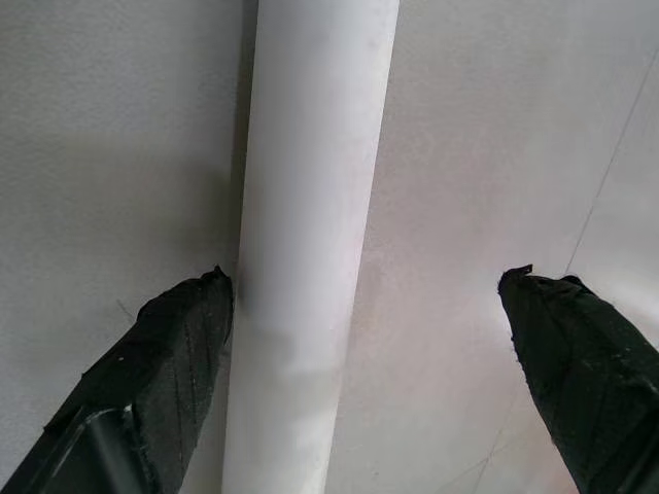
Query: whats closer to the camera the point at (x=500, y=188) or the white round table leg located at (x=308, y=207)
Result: The white round table leg located at (x=308, y=207) is nearer.
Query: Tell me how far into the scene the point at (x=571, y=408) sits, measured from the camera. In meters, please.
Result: It's about 0.073 m away.
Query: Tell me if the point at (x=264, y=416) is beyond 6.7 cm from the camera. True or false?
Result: true
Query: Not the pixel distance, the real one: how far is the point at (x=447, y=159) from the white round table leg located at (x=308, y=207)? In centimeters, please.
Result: Roughly 8.9 cm in a straight line.
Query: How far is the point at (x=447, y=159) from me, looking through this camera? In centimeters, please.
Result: 16.3 cm.
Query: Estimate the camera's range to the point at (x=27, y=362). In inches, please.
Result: That's 3.9 in.
